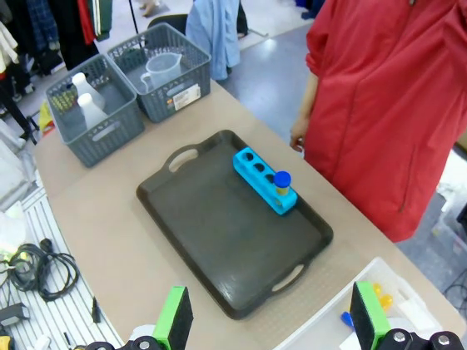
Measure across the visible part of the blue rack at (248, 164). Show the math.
Physical size ≈ 17.5 cm
Opposite edges: (237, 153), (291, 207)
Size in the image = √((291 − 237)² + (207 − 153)²) = 76 px
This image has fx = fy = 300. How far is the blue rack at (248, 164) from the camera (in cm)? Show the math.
Depth = focal length × physical size ÷ size in the image = 300 × 17.5 ÷ 76 = 69.1 cm
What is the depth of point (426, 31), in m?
0.394
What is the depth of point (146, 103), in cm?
70.8
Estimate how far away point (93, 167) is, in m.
0.722
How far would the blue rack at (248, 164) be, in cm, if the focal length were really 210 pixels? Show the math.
Depth = focal length × physical size ÷ size in the image = 210 × 17.5 ÷ 76 = 48.4 cm
